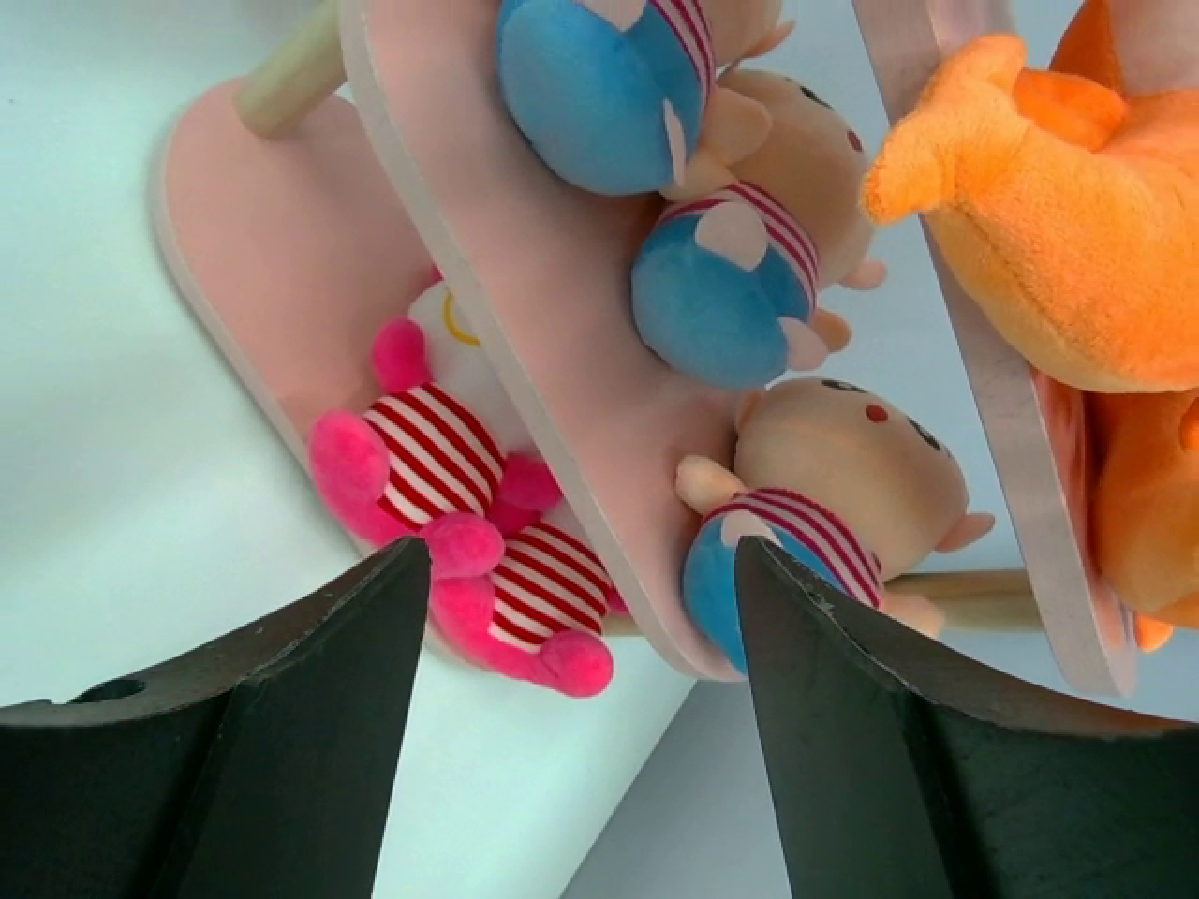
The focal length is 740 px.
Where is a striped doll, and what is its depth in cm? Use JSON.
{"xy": [613, 98], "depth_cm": 25.3}
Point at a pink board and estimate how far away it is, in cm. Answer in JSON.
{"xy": [534, 253], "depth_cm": 29.5}
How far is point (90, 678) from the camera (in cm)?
31.9
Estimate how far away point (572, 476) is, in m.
0.303
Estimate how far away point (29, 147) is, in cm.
33.0
